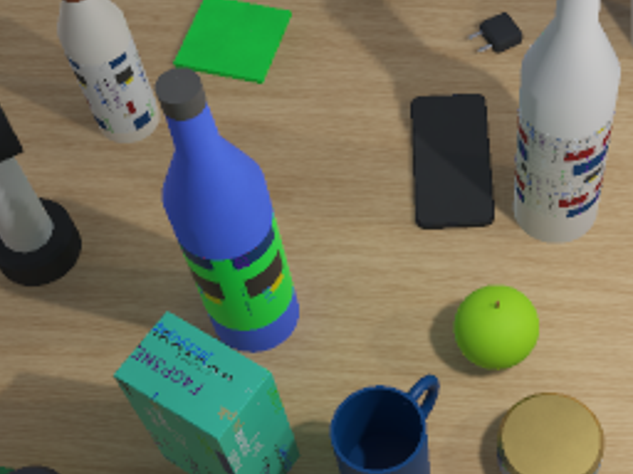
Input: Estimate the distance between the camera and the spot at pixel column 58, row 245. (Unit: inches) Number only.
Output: 41.3
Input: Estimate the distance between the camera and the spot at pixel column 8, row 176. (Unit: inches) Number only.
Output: 38.3
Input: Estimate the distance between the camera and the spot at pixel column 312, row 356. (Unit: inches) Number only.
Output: 39.3
